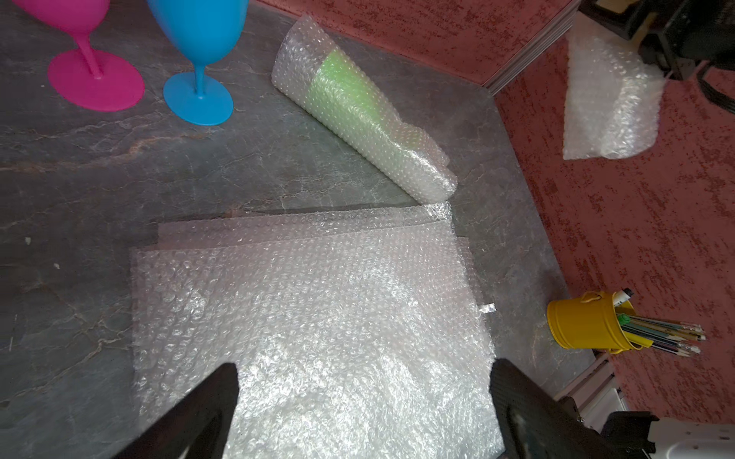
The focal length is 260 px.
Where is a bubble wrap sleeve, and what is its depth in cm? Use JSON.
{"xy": [317, 75], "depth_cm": 34.0}
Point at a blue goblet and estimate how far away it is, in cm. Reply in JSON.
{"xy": [200, 24], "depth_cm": 21.7}
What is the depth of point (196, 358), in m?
0.23
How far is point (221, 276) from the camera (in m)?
0.26
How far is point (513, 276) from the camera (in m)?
0.53
